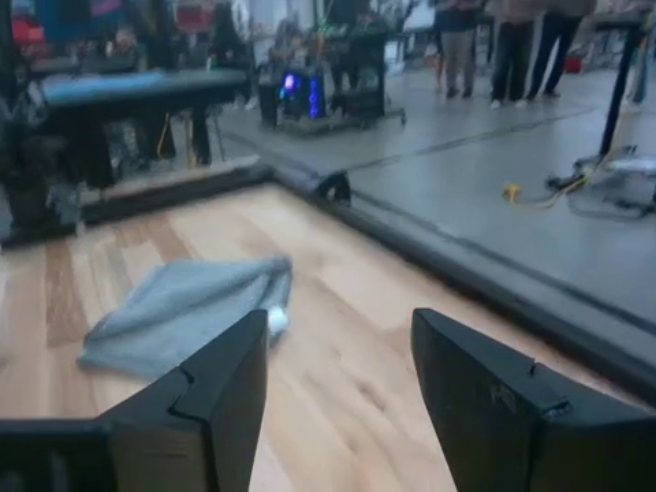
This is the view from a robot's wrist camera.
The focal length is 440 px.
- In this picture, how far from the camera is pixel <647, 406>? Answer in a sentence.
- It's about 30.5 centimeters away.
- Measure how far pixel <612, 256> and pixel <507, 234> are from each other. Tell me briefly.
- Best guess: 49.1 centimeters.
- Answer this for the image: pixel <446, 346> closer to the camera than pixel <626, 392>? Yes or no?
- Yes
- I'd like the distance from the camera to pixel <347, 222>. Answer in a sentence.
- Pixel <347, 222> sits about 58.9 centimeters away.
- What's the additional depth of pixel <249, 26> compared with pixel <507, 234>? Tell me briefly.
- Looks like 224.5 centimeters.
- If I'm looking through this camera, how far away is pixel <612, 256>? Tell me briefly.
- Roughly 223.6 centimeters from the viewpoint.
